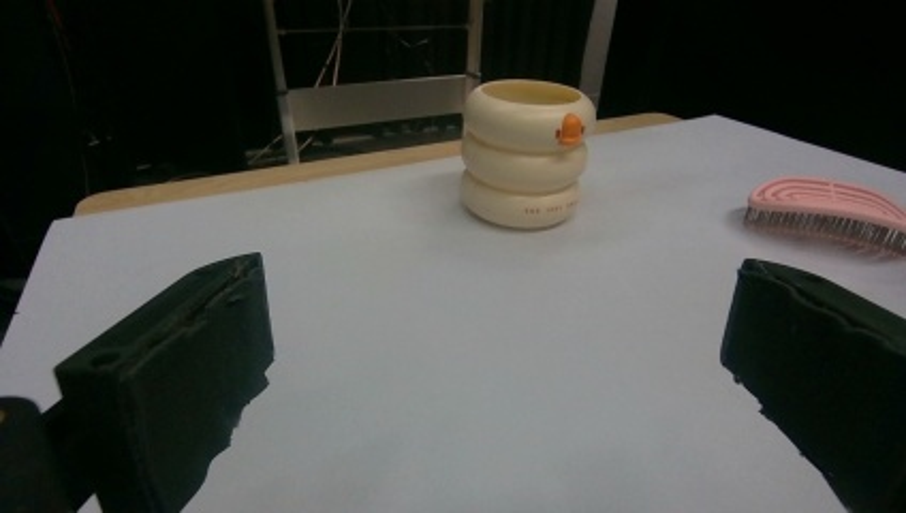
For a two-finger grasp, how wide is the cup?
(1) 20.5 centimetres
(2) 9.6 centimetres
(2)
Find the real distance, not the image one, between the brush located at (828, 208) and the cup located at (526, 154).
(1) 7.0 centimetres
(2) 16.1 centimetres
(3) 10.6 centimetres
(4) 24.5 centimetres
(4)
